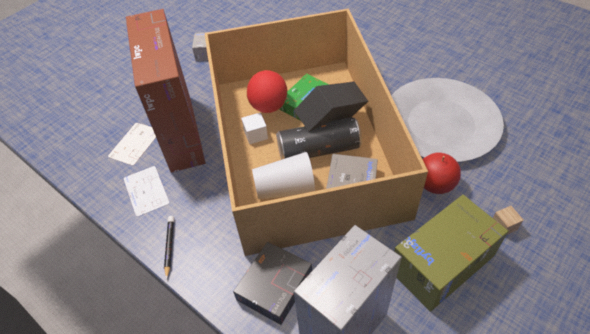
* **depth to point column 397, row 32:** 1.01 metres
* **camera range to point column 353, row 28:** 0.85 metres
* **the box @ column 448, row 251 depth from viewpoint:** 0.62 metres
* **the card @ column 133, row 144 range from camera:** 0.86 metres
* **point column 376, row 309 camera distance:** 0.57 metres
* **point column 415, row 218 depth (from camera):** 0.73 metres
